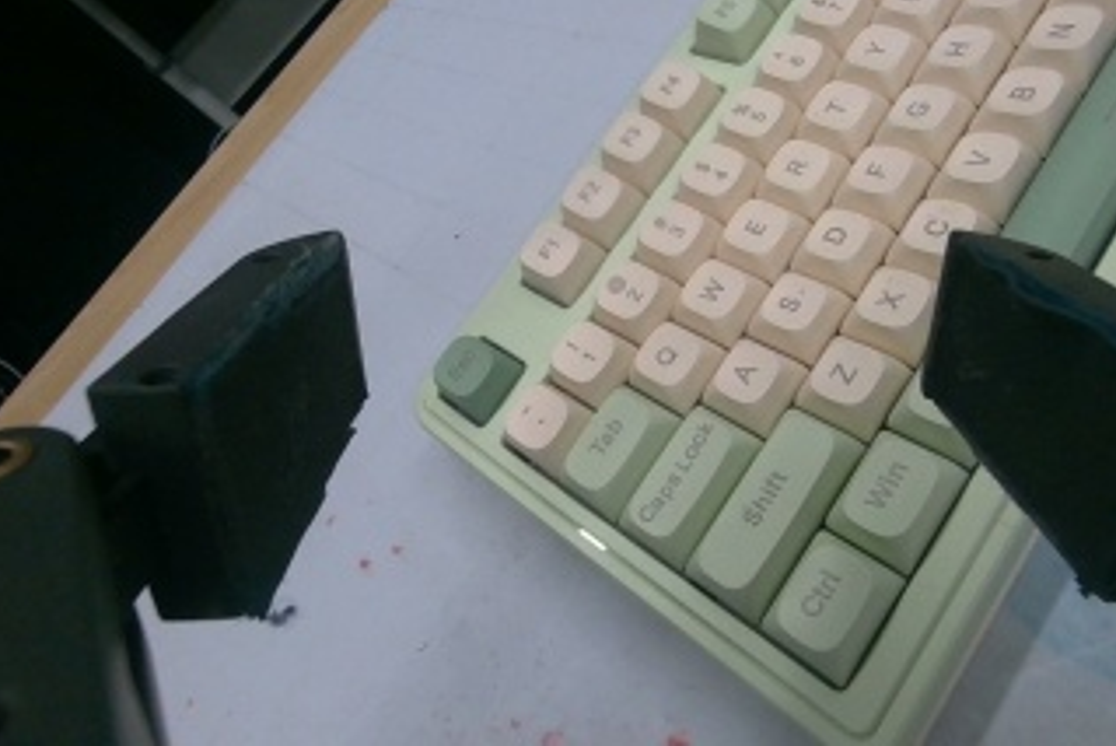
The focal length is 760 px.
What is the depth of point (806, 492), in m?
0.147
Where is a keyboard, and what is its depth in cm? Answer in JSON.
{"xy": [963, 68], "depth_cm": 17.6}
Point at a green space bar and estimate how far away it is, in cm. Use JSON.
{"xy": [1096, 166], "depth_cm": 15.2}
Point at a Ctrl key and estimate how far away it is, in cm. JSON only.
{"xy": [837, 593], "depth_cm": 13.6}
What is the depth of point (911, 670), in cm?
13.3
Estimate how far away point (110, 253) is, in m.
1.554
